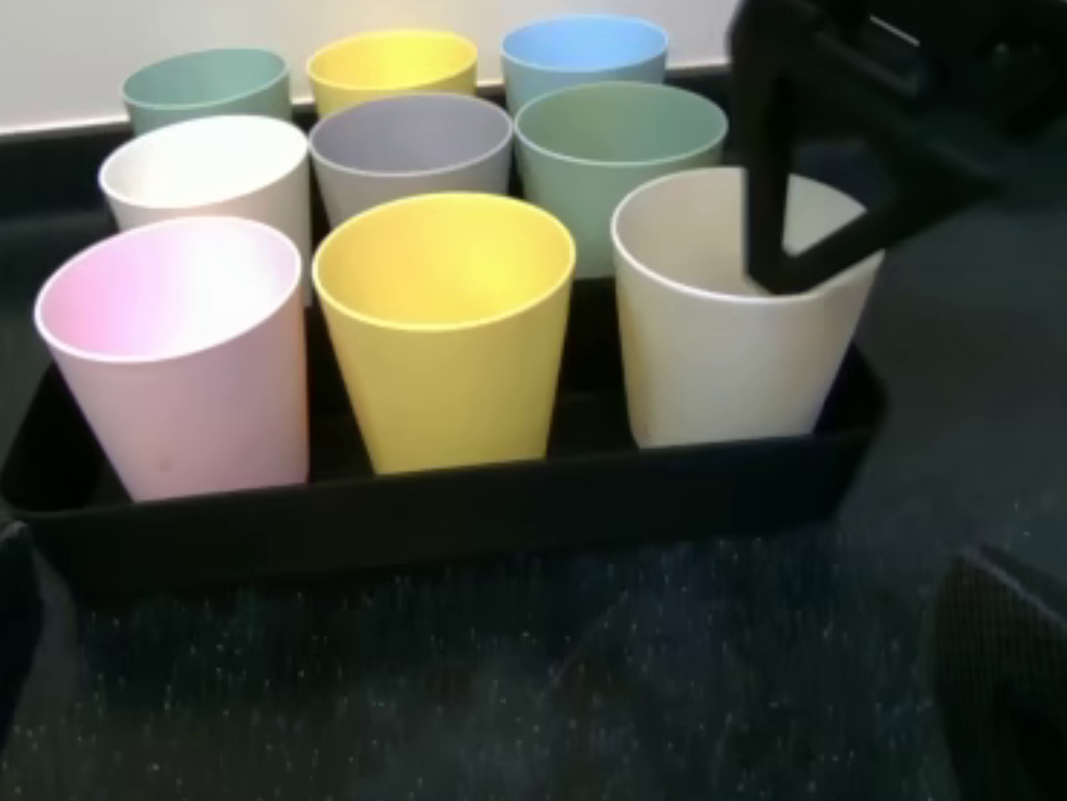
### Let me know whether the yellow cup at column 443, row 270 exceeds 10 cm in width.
no

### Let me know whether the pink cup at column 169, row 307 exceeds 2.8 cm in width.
yes

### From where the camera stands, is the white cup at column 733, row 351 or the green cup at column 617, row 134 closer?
white cup

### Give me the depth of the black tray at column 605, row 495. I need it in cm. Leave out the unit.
27.1

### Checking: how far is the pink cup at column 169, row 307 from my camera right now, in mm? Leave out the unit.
285

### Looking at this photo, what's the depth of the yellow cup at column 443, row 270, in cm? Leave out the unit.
29.7

